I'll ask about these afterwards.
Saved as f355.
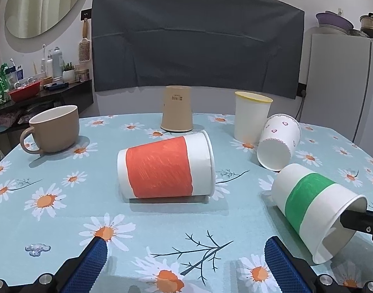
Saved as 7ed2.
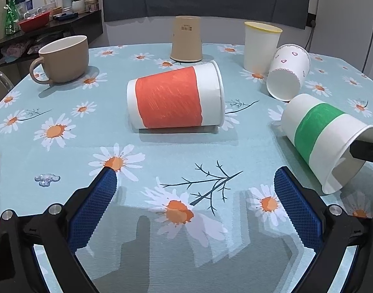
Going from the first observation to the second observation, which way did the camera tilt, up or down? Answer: down
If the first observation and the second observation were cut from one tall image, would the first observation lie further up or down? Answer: up
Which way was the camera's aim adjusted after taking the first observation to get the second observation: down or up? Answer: down
